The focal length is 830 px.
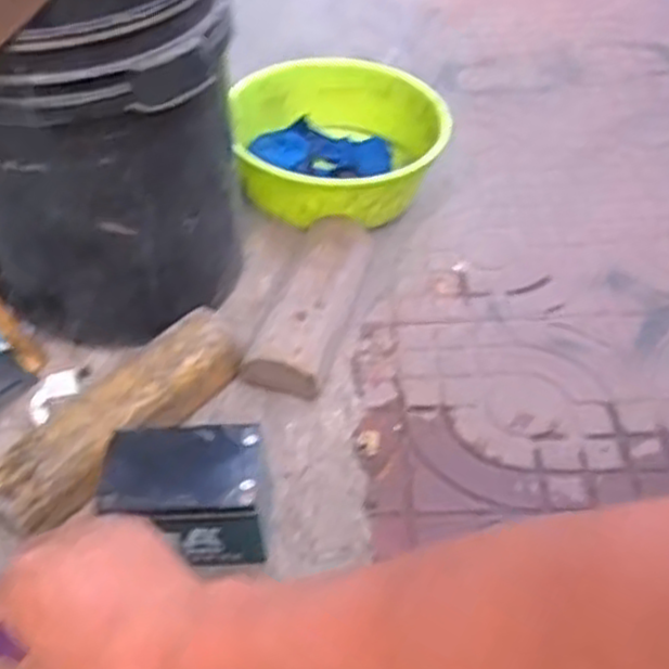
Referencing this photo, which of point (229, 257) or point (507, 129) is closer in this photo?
point (229, 257)

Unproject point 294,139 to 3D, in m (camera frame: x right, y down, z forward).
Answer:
(-0.063, -0.308, 1.294)

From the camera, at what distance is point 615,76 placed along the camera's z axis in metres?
1.603

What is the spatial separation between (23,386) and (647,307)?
2.642 feet

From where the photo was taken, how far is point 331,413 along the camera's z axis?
3.162 feet

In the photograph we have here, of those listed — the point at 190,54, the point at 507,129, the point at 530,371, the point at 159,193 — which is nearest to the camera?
the point at 190,54

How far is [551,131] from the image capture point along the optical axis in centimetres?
146.4

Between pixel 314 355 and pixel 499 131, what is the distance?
0.697 m

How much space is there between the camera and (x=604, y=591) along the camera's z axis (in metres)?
0.298

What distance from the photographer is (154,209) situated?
88.8cm

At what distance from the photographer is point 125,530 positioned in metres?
0.436

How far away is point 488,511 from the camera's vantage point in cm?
88.5

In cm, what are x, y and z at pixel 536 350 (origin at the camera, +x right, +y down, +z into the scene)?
(25.8, 2.1, 106.1)

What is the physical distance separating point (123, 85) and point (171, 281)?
10.20 inches

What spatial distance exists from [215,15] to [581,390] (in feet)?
1.972

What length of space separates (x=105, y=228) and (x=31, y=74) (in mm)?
186

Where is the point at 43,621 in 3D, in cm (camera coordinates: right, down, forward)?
(-13.9, 13.8, 39.6)

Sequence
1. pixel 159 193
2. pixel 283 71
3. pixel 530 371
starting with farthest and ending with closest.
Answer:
pixel 283 71 → pixel 530 371 → pixel 159 193

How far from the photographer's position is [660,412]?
0.980m

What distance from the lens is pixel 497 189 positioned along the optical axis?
130.8 centimetres

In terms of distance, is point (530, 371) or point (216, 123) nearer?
point (216, 123)

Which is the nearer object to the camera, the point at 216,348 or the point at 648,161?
the point at 216,348

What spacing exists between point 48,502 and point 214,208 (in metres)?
0.371
